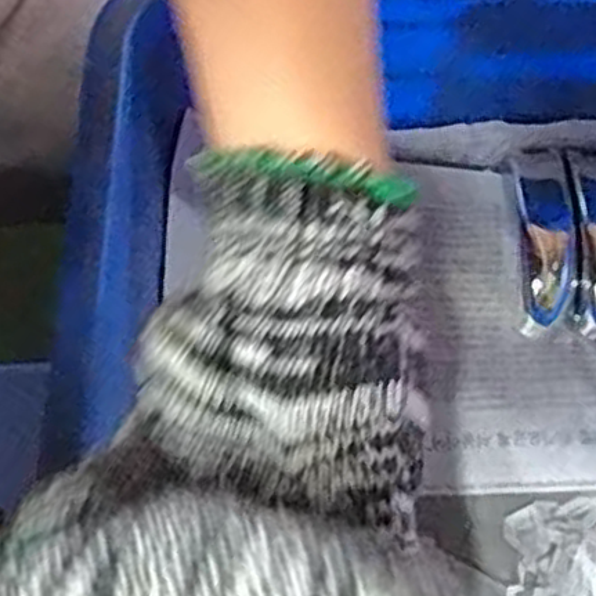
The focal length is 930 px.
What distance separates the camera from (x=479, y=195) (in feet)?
1.703

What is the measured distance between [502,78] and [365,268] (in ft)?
0.775

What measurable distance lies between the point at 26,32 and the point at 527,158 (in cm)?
27.5

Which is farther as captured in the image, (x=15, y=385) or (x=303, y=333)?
(x=15, y=385)

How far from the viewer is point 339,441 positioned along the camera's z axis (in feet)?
0.766

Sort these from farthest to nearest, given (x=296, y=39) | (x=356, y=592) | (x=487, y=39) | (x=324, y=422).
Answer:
(x=487, y=39) > (x=296, y=39) > (x=324, y=422) > (x=356, y=592)

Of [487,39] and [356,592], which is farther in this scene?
[487,39]

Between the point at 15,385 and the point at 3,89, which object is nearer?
the point at 3,89

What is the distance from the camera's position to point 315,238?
256 mm

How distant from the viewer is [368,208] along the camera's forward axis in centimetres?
25.6

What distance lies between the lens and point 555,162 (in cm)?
51.5

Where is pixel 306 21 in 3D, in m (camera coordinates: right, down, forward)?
(0.002, -0.079, 0.262)

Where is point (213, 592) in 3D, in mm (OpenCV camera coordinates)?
(-14, 50, 162)

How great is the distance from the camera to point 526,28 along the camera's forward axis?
411mm

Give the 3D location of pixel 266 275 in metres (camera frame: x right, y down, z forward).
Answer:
(-0.009, -0.006, 0.259)

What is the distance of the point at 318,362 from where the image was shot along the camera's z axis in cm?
23.9

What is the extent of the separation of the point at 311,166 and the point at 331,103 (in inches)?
0.82

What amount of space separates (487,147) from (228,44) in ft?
0.931

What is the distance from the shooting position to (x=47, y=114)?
460 millimetres

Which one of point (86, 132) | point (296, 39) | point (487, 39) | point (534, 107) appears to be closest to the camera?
point (296, 39)

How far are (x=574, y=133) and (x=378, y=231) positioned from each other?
28.5 centimetres

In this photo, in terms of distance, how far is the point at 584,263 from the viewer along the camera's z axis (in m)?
0.508

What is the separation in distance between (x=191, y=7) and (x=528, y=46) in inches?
8.14
